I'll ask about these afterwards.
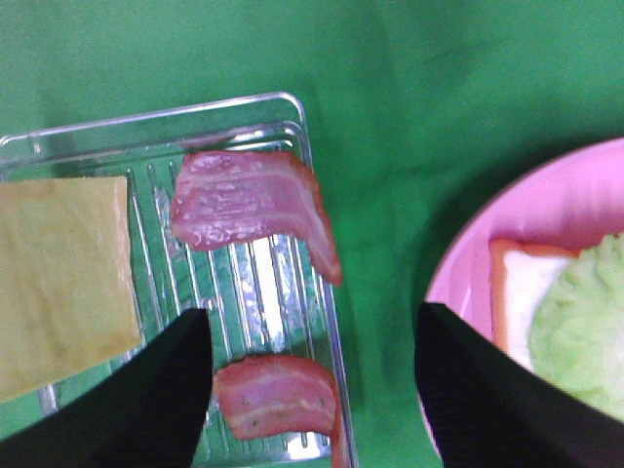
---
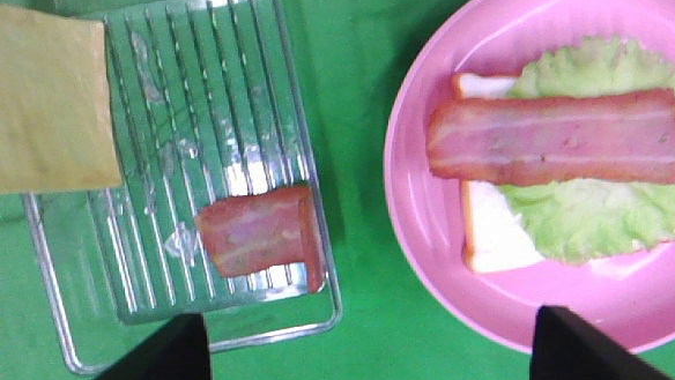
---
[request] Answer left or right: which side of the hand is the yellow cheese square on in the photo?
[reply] Left.
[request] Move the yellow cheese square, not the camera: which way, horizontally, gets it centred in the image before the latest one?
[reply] Right.
